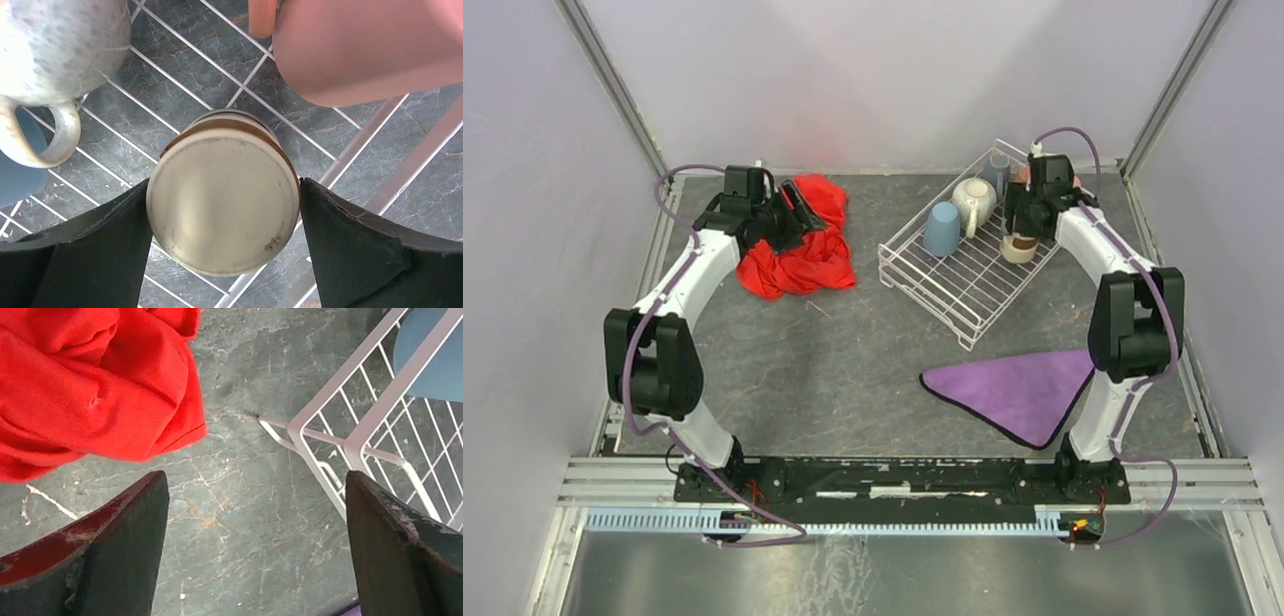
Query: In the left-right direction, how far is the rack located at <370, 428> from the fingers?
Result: Roughly 68 millimetres to the right for the rack located at <370, 428>.
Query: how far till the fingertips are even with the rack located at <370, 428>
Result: 89 millimetres from the fingertips.
